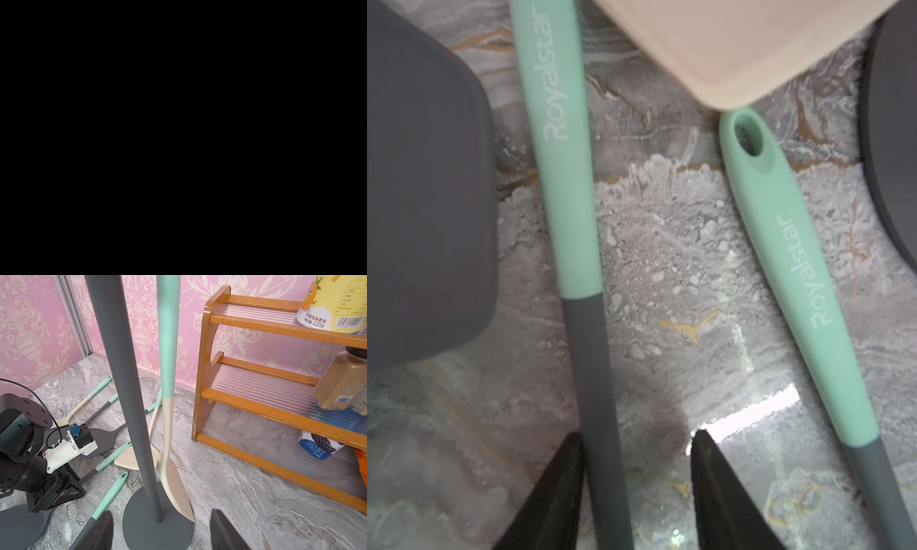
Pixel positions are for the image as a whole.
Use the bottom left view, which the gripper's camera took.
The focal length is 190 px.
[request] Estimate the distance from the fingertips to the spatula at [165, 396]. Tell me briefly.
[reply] Looks like 90 mm.
